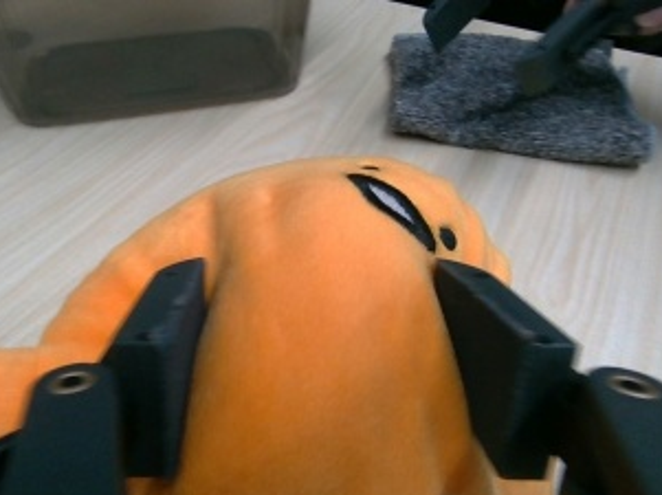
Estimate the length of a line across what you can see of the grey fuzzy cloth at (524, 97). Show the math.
True span ≈ 15.1 cm
Opposite edges: (393, 80), (631, 111)
Span in pixels = sqrt((631 - 393)^2 + (111 - 80)^2) = 240 px
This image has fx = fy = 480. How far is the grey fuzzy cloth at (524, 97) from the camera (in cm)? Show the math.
Depth = focal length * true span / span in pixels = 480 * 15.1 / 240 = 30.2 cm
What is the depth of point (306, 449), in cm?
7.6
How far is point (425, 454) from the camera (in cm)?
8.1
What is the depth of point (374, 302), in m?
0.087
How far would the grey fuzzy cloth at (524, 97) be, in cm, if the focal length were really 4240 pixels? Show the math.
Depth = focal length * true span / span in pixels = 4240 * 15.1 / 240 = 266.8 cm
